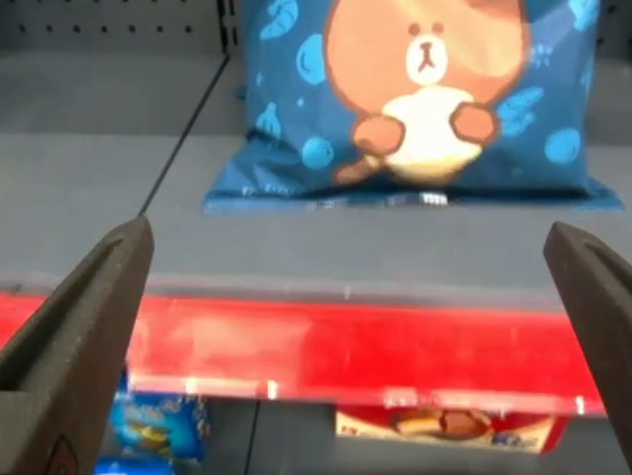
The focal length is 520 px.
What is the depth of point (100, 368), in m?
0.091
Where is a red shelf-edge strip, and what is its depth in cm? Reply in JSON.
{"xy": [352, 354], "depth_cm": 21.4}
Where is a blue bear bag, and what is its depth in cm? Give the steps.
Pixel: (421, 65)
Endpoints: (247, 89), (590, 86)
Span in the image = √((590 − 247)² + (89 − 86)²) = 343 px
Real span ≈ 15.4 cm
Distance = focal length × real span ÷ span in the image = 520 × 15.4 ÷ 343 = 23.3 cm
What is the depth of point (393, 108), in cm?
21.8
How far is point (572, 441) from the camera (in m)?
0.578
